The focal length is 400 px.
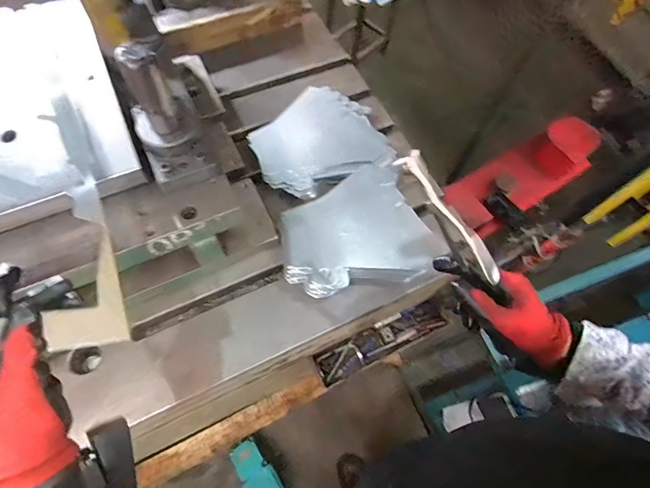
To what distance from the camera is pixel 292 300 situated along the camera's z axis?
24.45 inches

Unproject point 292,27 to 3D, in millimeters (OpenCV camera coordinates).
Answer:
(-71, -477, 877)

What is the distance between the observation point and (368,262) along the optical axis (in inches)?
23.60

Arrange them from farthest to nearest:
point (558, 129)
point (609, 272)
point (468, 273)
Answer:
point (609, 272), point (558, 129), point (468, 273)

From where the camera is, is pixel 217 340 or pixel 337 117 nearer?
pixel 217 340

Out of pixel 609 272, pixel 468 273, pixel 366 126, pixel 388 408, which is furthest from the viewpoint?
pixel 388 408

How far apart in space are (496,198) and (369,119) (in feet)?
1.44

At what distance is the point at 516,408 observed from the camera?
87.2cm

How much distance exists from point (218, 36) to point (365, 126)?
379mm

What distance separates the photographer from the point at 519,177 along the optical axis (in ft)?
3.89

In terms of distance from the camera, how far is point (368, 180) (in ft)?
2.17

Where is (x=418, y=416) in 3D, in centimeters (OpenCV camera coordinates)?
(32.9, 61.1, 140.8)

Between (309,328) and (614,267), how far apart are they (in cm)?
103.6

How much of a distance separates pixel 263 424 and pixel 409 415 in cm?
51.1

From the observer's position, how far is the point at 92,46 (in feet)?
1.80

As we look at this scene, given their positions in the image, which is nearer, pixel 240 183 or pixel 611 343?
pixel 611 343

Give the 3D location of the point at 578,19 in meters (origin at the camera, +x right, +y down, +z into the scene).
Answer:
(0.632, -0.559, 0.992)

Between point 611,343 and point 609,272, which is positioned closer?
point 611,343

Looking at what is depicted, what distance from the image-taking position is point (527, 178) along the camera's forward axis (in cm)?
118.1

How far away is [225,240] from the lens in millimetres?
621

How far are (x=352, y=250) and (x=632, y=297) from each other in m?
1.30

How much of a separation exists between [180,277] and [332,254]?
232 millimetres

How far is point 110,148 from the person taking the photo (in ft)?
1.58
